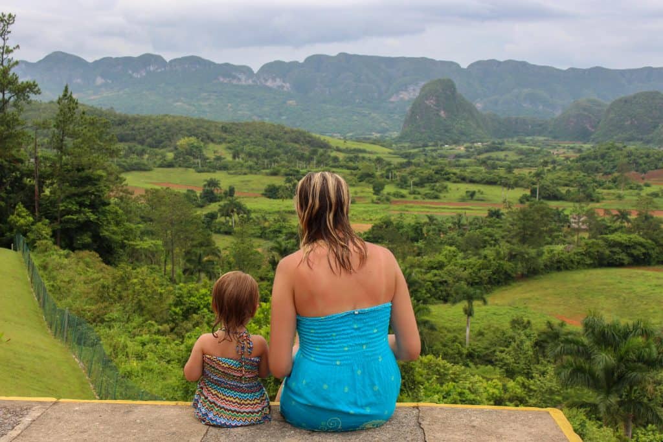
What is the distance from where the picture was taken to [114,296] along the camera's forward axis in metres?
13.0

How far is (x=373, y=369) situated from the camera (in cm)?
291

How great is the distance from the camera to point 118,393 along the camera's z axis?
708 centimetres

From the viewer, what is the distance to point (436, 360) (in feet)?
46.8

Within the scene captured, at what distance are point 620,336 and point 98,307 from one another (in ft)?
33.3

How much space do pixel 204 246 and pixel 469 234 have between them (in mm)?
17509

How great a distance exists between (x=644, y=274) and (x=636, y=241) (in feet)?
10.6

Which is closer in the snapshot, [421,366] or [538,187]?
[421,366]

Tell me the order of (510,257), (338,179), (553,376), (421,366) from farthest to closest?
(510,257) → (553,376) → (421,366) → (338,179)

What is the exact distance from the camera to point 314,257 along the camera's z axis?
2809 millimetres

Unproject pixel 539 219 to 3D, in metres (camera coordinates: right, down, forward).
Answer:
(13.12, -0.12, 38.66)

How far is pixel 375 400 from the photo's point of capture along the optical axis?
9.70 feet

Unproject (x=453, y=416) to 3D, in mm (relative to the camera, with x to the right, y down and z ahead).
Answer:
(648, 1038, 3256)

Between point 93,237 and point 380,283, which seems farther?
point 93,237

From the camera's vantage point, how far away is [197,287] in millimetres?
16594

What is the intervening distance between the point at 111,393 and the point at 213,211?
43005 millimetres

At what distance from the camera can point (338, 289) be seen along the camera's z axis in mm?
2846

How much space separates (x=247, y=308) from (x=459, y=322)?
23.7 meters

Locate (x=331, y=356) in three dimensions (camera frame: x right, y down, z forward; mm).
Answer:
(-2, 641, 2904)

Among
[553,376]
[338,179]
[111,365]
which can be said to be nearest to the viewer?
[338,179]

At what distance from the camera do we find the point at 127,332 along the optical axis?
11.7 meters

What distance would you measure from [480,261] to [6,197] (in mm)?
23071
